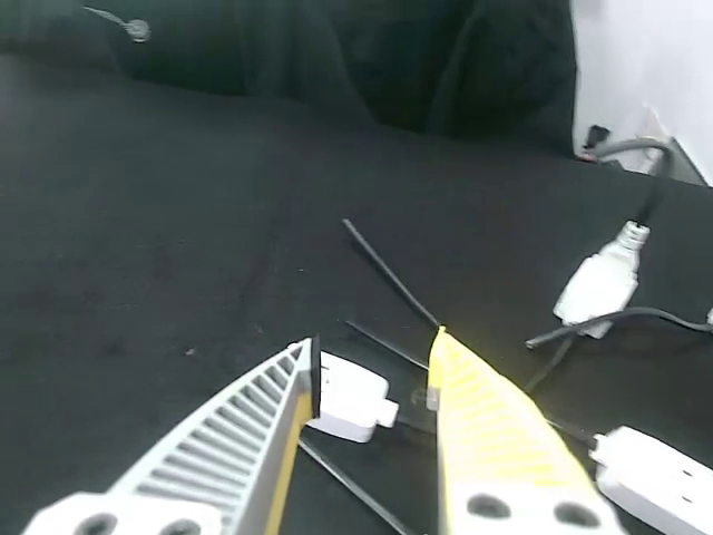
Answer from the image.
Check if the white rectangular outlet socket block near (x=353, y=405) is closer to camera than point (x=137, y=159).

Yes.

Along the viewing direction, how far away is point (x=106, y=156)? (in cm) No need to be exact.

36 centimetres.

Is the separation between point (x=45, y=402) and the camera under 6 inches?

No.

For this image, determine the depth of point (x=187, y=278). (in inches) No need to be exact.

11 inches.

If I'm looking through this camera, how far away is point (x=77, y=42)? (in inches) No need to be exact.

17 inches.

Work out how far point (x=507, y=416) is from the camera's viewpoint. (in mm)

96 millimetres.

